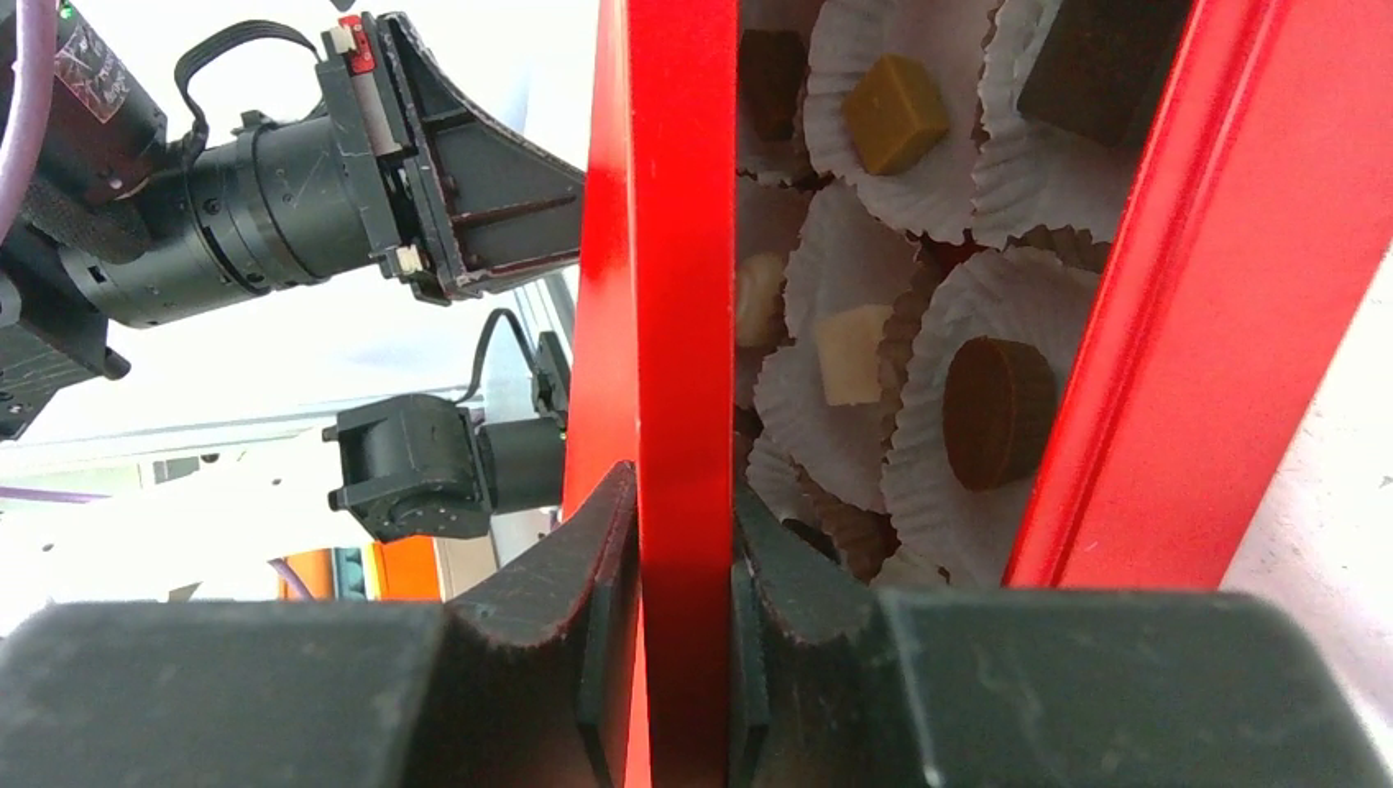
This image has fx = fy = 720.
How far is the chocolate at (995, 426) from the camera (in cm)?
19.1
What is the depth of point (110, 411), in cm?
68.4
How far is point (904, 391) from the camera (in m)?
0.21
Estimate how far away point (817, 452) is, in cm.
25.7
